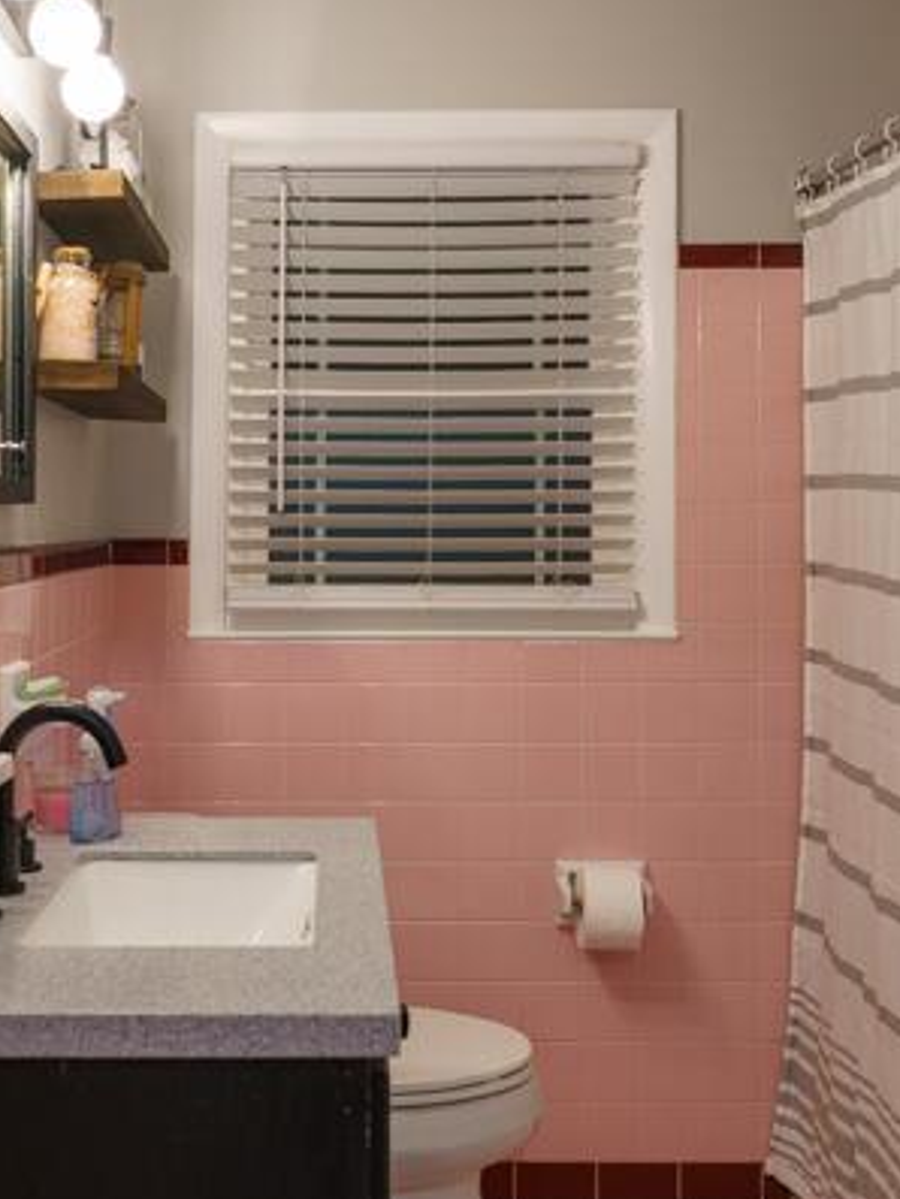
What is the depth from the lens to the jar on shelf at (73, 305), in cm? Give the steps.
Edge pixels: (70, 247), (66, 364)
True span parallel to the image plane ≈ 16.9 cm
Span in pixels = sqrt((70 - 66)^2 + (364 - 247)^2) = 117 px
Focal length ≈ 1650 px
Distance = focal length * true span / span in pixels = 1650 * 16.9 / 117 = 238.3 cm
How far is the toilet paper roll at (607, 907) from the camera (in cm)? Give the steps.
Edge pixels: (612, 860), (612, 954)
True span parallel to the image plane ≈ 17.4 cm
Span in pixels = 954 - 860 = 94 px
Distance = focal length * true span / span in pixels = 1650 * 17.4 / 94 = 305.4 cm
